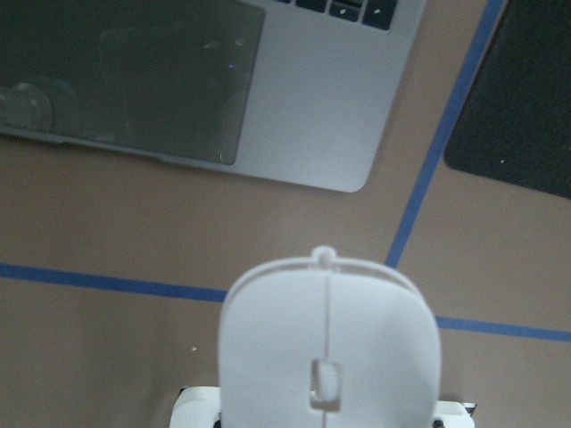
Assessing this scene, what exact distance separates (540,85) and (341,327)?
0.747 feet

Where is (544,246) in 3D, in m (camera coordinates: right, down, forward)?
(0.192, 0.023, 0.307)

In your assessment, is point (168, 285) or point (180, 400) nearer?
point (168, 285)

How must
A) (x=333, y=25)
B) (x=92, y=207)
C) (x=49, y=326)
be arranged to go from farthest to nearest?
(x=49, y=326) → (x=92, y=207) → (x=333, y=25)

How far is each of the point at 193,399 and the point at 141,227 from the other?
0.134 meters

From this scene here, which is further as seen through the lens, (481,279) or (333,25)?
(481,279)

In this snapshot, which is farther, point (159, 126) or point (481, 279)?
point (481, 279)

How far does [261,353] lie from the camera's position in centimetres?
12.3

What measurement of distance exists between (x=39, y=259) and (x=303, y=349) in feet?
0.675

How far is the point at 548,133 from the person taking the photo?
0.272 meters

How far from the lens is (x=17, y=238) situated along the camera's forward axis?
24.8 cm

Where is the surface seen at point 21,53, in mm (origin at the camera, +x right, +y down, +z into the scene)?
(-132, -81, 206)

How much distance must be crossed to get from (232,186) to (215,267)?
2.30 inches

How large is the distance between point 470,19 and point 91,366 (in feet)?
1.085

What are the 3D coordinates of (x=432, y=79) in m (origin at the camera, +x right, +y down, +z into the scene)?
(0.089, -0.083, 0.252)

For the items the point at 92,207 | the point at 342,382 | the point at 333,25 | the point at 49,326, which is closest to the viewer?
the point at 342,382

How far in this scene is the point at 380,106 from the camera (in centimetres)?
24.7

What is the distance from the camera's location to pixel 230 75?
22.4 centimetres

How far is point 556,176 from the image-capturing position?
0.935 feet

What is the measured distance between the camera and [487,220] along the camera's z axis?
0.292m

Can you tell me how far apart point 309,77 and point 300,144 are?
3.8 centimetres

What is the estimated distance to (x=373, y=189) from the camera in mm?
270

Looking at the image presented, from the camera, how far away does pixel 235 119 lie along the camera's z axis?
0.762ft
